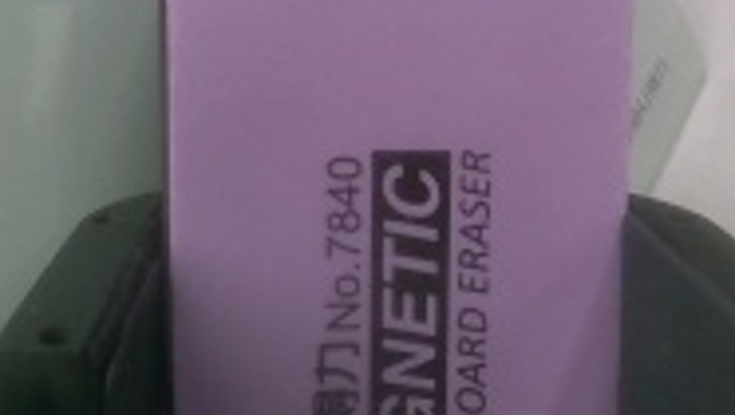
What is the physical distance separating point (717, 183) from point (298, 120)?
0.414 ft

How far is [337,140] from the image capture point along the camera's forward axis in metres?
0.082

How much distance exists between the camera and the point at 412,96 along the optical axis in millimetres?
84

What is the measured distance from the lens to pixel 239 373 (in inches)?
3.17

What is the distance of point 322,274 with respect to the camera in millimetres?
81

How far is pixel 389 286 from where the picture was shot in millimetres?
83

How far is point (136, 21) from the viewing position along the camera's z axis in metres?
0.113

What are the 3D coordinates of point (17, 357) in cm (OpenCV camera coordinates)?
(-2.7, 1.2, 6.4)

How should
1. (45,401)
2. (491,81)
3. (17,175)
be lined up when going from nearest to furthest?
(45,401)
(491,81)
(17,175)

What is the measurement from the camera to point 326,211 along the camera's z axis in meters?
0.082

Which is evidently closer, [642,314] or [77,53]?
[642,314]

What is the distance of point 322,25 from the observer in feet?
0.270

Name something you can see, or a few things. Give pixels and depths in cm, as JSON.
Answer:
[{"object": "purple eraser", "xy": [393, 306], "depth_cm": 8.3}]

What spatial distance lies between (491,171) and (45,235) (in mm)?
56

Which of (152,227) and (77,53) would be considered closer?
(152,227)

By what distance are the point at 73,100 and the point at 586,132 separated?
0.064 m

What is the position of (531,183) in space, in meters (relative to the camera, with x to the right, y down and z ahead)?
(0.016, -0.002, 0.086)

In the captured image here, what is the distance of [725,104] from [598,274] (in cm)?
12.0
